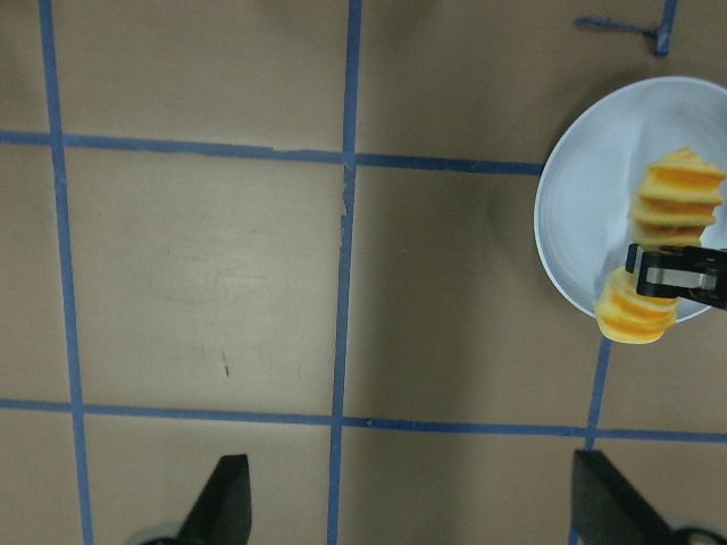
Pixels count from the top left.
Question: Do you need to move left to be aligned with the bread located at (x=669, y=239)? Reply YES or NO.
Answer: NO.

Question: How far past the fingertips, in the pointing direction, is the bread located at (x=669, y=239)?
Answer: Roughly 23 centimeters ahead of the tips.

